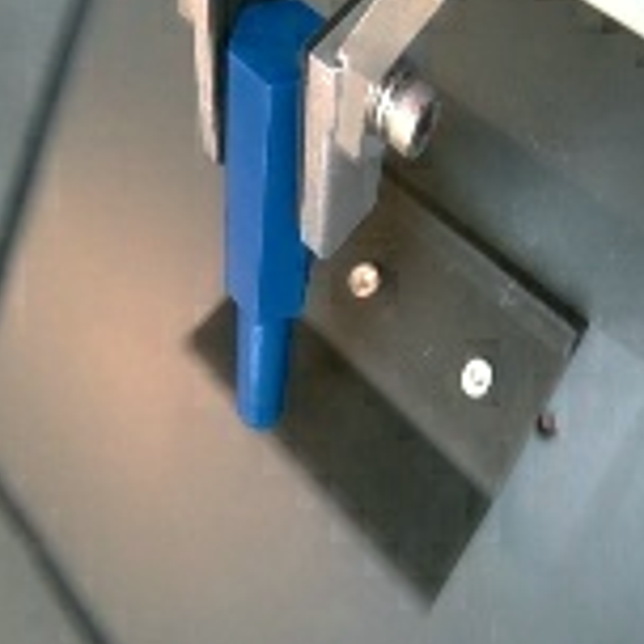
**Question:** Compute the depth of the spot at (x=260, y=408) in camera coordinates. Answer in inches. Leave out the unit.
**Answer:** 7.7

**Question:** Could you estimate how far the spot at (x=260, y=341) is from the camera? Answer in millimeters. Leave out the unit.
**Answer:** 177

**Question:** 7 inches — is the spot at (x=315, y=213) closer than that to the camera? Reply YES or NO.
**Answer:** YES.

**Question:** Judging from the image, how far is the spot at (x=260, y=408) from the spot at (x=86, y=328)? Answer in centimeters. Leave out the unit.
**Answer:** 18.0

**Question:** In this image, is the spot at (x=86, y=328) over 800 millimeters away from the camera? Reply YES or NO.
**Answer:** NO.

